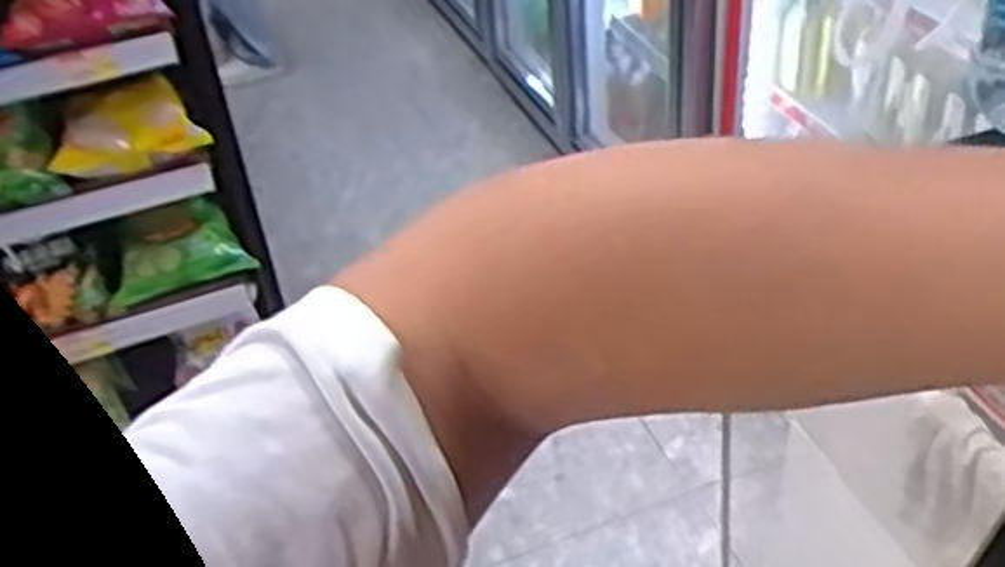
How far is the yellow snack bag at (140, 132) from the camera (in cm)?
154.0
